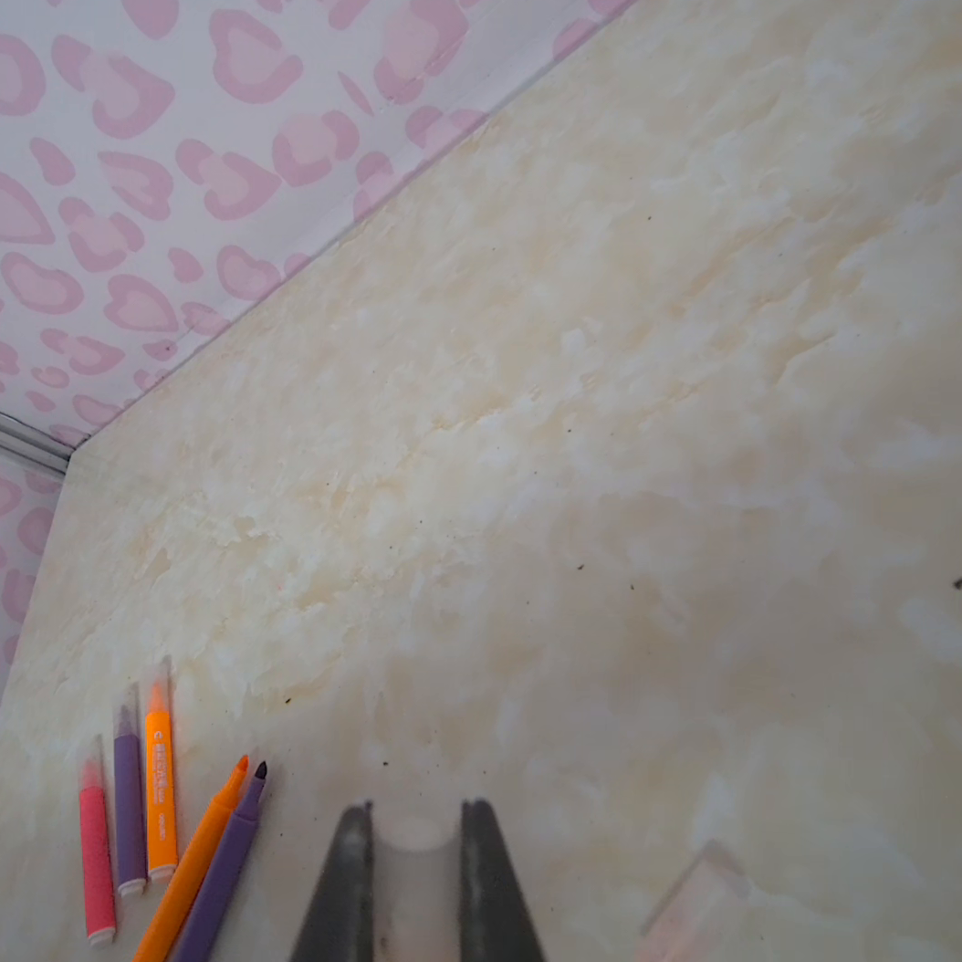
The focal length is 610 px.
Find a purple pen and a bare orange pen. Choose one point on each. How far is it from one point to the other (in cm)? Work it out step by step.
Purple pen: pixel (126, 750), depth ≈ 42.2 cm
Bare orange pen: pixel (181, 894), depth ≈ 33.5 cm
Gap across the image ≈ 8.1 cm
Depth gap = 42.2 - 33.5 = 8.7 cm
Distance = √(gap across the image² + depth gap²) = √(8.1² + 8.7²) = 11.9 cm
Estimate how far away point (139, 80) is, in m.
0.45
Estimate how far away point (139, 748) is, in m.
0.43
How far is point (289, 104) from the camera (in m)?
0.47
